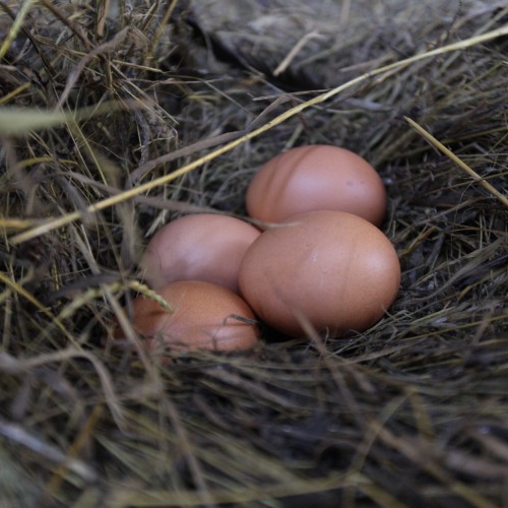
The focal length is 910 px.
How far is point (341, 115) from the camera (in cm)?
39.1
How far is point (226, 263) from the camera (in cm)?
33.9
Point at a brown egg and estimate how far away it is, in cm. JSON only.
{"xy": [320, 274], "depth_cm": 30.5}
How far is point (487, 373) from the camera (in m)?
0.253
